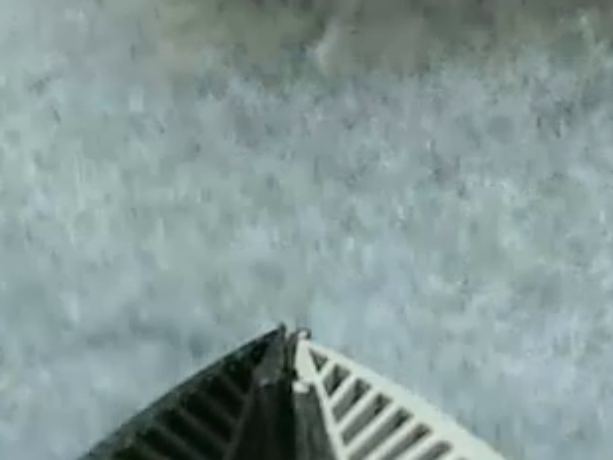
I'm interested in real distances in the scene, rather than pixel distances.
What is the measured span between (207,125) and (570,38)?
0.065 meters

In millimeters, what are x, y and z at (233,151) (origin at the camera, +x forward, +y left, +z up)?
(157, 13, 14)

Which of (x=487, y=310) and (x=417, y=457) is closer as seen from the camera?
(x=417, y=457)

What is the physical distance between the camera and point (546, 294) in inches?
5.65

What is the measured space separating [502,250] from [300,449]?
50mm

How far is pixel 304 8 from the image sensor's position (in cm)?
16.0

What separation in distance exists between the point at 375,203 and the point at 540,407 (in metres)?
0.042

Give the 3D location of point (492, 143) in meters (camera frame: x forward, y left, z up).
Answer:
(0.150, -0.032, 0.015)

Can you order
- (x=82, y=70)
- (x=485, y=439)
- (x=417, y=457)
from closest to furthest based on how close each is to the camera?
(x=417, y=457), (x=485, y=439), (x=82, y=70)

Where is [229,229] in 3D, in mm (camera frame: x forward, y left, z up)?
(154, 13, 0)

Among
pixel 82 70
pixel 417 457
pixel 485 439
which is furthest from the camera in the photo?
pixel 82 70

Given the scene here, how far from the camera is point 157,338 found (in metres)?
0.152

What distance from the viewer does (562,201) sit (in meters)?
0.146

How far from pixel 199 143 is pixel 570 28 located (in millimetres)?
67

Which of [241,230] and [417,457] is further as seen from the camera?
[241,230]

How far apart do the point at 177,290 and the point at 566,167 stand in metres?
0.068

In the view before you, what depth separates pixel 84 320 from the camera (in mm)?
154

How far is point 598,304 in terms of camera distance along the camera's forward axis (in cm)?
14.2

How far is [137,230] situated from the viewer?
15.6cm

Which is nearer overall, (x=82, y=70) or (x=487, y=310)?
(x=487, y=310)

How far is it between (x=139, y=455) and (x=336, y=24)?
8.7cm

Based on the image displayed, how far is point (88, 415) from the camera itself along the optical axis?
0.151 m

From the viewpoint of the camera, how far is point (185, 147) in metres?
0.158
